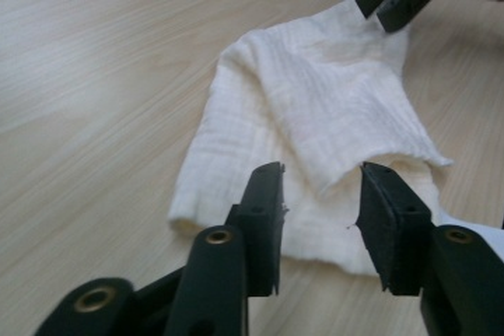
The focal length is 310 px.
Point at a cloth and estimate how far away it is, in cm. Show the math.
Pixel: (325, 90)
Edge pixels: (207, 101), (453, 162)
Span in pixels = √((453 − 207)² + (162 − 101)²) = 253 px
Actual span ≈ 17.2 cm
Depth = focal length × actual span / span in pixels = 310 × 17.2 / 253 = 21.1 cm
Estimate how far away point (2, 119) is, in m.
0.174
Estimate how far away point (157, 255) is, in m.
0.146
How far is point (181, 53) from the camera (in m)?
0.230
